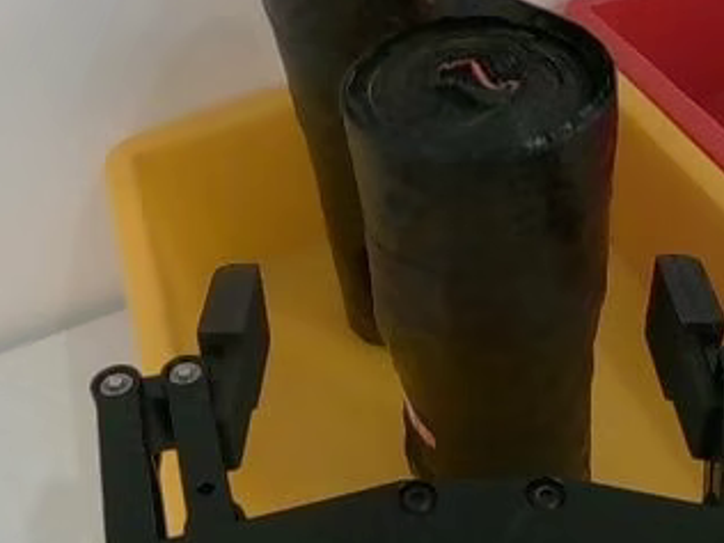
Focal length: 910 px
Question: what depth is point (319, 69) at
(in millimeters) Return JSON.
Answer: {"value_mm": 241}

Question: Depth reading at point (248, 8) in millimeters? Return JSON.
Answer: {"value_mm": 315}

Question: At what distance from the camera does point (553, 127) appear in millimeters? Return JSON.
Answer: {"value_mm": 150}

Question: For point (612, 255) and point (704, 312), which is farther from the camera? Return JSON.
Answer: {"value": "point (612, 255)"}

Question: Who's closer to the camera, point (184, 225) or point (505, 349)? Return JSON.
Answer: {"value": "point (505, 349)"}

